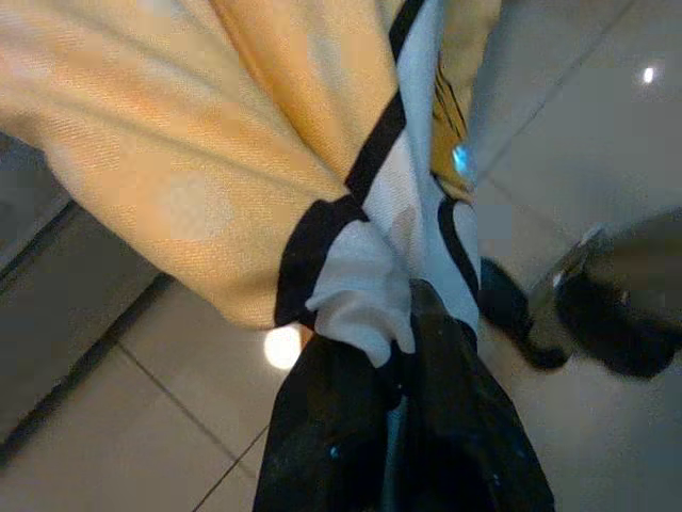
The actual distance between the point at (94,41) and the point at (389,219) is close to 7 centimetres.
Straight-line distance, the point at (262,237) to the point at (408,321): 3 centimetres.
Looking through the camera, the point at (389,219) is about 9 centimetres away.
From where the picture was taken, the point at (375,354) is about 7 centimetres away.
From the camera's viewpoint, the farther of the point at (262,237) and the point at (385,73) is the point at (385,73).
